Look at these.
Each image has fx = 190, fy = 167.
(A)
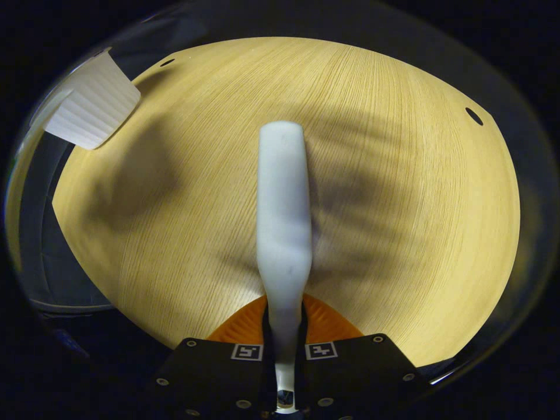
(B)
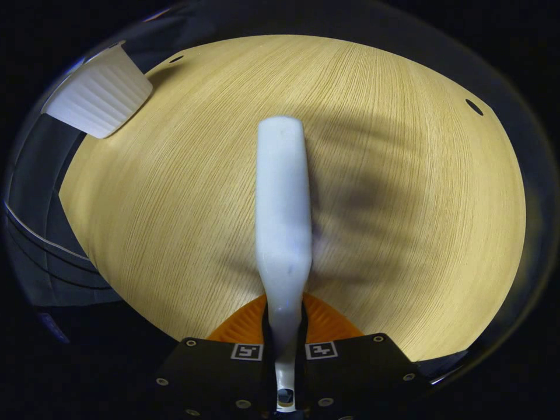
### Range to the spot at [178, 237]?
166mm

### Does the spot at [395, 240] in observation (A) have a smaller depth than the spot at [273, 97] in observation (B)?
yes

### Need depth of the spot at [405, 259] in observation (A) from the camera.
136mm

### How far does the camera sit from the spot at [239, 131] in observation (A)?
177mm

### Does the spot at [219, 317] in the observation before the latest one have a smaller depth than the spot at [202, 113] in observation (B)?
yes

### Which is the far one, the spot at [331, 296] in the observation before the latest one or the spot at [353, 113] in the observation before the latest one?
the spot at [353, 113] in the observation before the latest one

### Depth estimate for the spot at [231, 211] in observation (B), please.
163mm

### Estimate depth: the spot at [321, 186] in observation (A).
157mm

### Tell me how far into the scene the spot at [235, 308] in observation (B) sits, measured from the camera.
145mm

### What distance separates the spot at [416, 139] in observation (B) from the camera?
155mm

